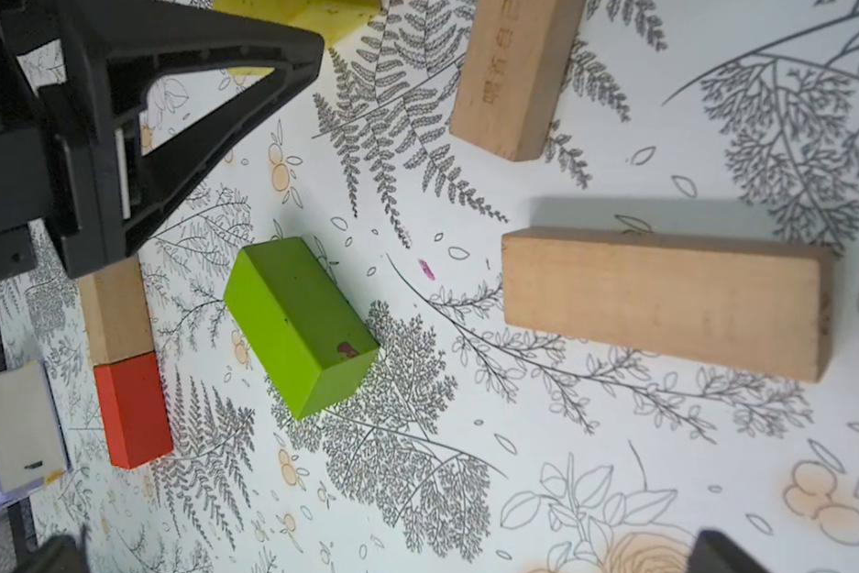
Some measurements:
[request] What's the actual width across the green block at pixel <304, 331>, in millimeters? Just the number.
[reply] 41
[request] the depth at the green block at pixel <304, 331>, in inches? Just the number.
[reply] 9.1
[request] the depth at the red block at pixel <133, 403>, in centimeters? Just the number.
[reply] 37.5
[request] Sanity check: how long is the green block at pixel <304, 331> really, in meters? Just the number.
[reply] 0.067
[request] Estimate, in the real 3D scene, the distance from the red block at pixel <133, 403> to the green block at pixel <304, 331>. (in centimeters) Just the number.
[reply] 20.1
